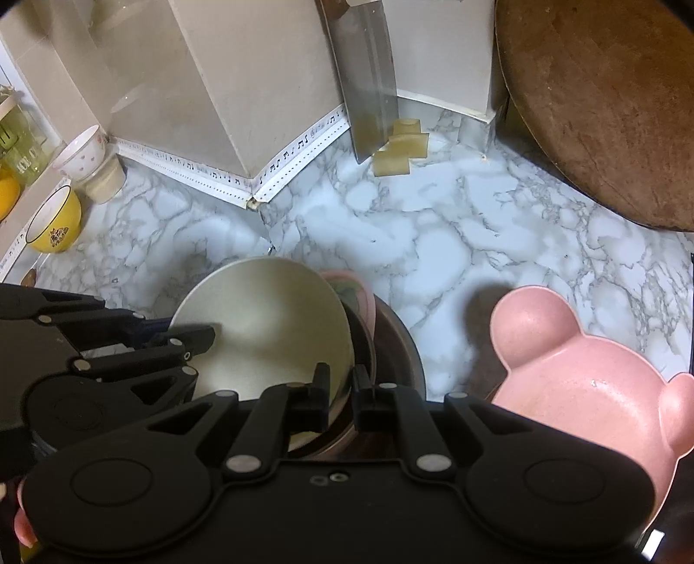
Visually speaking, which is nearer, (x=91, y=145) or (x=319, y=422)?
(x=319, y=422)

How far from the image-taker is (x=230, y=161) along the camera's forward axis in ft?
0.91

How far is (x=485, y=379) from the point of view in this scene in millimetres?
242

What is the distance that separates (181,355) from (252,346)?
51 millimetres

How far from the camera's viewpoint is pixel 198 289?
174mm

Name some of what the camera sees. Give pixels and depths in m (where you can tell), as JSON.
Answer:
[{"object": "pink dish", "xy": [351, 291], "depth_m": 0.220}, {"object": "yellow bowl", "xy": [54, 226]}, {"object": "pink bear-shaped plate", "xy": [581, 391], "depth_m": 0.191}, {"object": "round wooden board", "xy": [607, 100]}, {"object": "cleaver", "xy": [368, 87], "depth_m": 0.317}, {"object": "white patterned cup", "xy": [82, 152], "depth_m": 0.364}]

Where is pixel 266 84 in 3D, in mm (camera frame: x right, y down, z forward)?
(-66, -188, 238)

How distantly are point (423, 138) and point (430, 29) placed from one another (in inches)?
5.56

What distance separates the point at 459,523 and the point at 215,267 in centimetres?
34.4

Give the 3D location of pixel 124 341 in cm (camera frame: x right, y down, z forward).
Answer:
(-11.8, 2.5, 14.8)

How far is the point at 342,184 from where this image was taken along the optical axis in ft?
1.21

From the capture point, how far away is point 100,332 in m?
0.14

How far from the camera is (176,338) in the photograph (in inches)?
6.38

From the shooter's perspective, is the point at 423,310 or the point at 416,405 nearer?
the point at 416,405

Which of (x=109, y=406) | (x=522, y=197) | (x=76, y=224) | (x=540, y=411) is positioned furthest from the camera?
(x=76, y=224)

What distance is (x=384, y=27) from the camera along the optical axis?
0.893 feet

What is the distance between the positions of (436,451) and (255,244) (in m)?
0.32

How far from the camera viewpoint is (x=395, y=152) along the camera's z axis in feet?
1.19
